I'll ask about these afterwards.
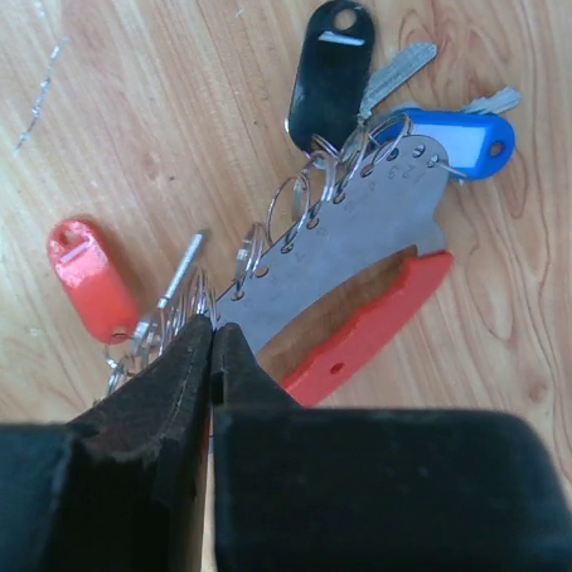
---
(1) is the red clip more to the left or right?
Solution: left
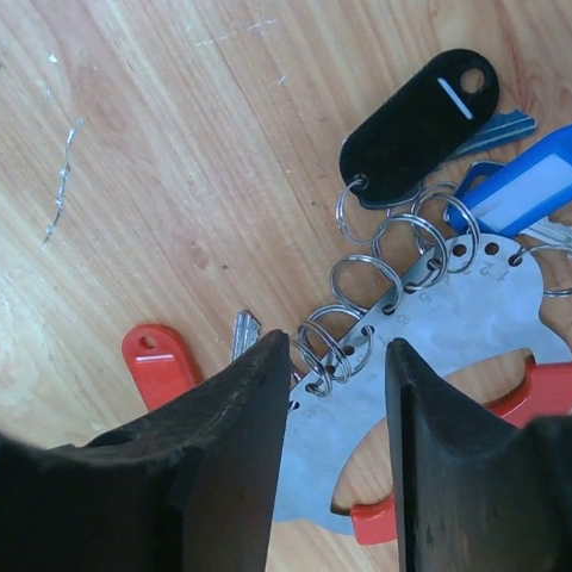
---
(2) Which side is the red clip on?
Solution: right
